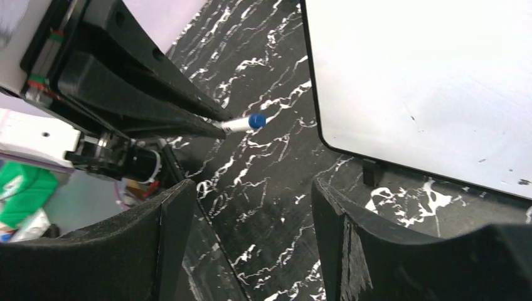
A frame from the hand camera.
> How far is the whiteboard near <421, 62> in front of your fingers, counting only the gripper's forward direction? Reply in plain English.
About 9.7 cm, forward only.
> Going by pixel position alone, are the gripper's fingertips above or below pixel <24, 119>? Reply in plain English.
In the photo, the gripper's fingertips are below pixel <24, 119>.
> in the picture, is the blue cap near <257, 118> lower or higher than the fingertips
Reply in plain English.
In the picture, the blue cap near <257, 118> appears higher than the fingertips.
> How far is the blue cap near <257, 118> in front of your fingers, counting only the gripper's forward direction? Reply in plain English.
About 5.0 cm, forward only.
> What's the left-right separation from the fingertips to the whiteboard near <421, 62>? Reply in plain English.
That's 12.5 cm to the right.
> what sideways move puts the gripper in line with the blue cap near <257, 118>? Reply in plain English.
0.3 cm to the right, roughly.
